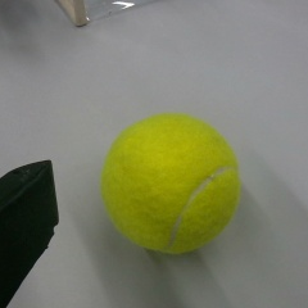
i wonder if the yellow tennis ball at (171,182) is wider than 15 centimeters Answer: no
